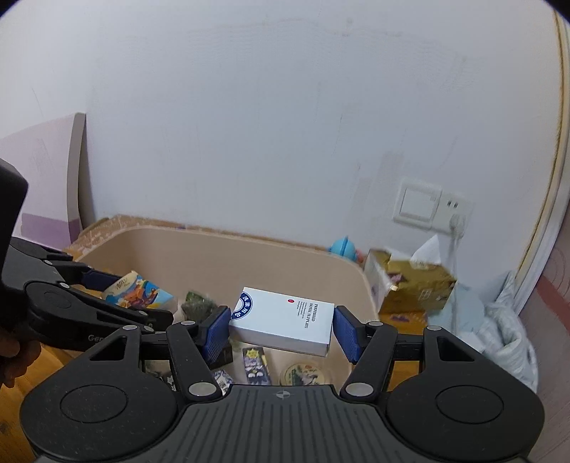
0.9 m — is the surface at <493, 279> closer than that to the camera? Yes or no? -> Yes
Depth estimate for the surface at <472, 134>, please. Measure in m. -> Close to 0.384 m.
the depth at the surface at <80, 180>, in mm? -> Its depth is about 590 mm.
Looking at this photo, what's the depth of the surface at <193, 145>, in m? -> It's about 0.503 m away.
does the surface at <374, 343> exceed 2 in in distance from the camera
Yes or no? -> Yes
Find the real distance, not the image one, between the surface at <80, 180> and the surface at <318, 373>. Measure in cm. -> That's roughly 78.7 cm.
